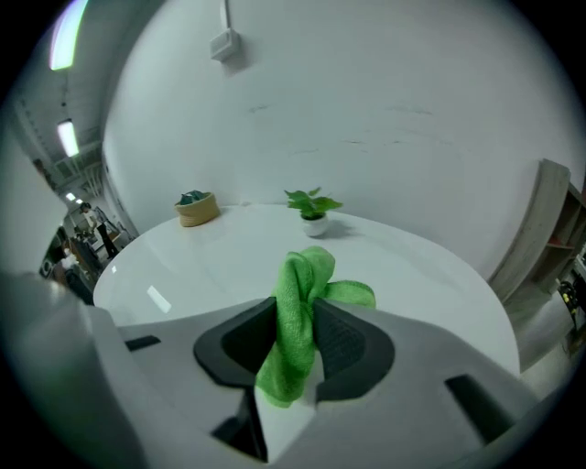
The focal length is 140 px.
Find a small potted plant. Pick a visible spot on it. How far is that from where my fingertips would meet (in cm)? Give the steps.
Where the fingertips would meet: at (285, 295), depth: about 10.7 cm
Small potted plant: at (314, 207), depth: about 25.8 cm
Forward = object depth - fingertip depth = 25.8 - 10.7 = 15.1 cm
Right of the fingertips: about 4.5 cm
Down from the fingertips: about -9.7 cm
Distance = sqrt(forward^2 + right^2 + down^2) = sqrt(15.1^2 + 4.5^2 + (-9.7)^2) = 18.5 cm
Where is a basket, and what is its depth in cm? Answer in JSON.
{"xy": [194, 213], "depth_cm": 42.2}
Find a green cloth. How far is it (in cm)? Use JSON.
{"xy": [306, 271], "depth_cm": 11.3}
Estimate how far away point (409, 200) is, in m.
0.326
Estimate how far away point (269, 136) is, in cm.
36.3
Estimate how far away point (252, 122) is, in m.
0.352
